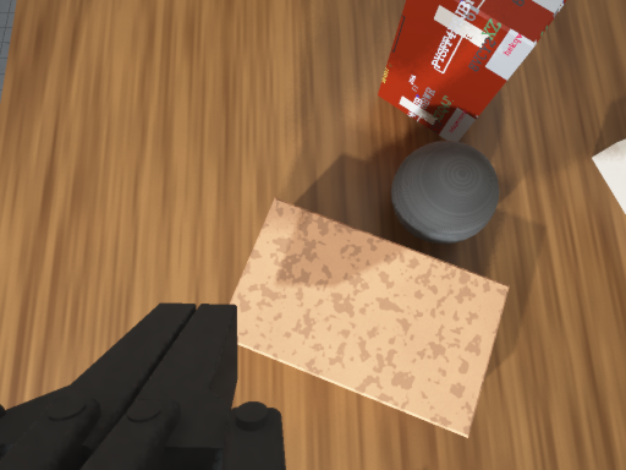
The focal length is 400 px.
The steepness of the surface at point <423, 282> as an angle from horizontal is 0 degrees.
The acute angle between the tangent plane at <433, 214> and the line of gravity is 39 degrees.
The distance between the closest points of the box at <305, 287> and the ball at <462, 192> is 0.3 inches.
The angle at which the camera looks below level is 77 degrees.
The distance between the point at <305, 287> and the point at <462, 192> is 2.5 inches.
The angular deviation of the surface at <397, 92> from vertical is 0 degrees.
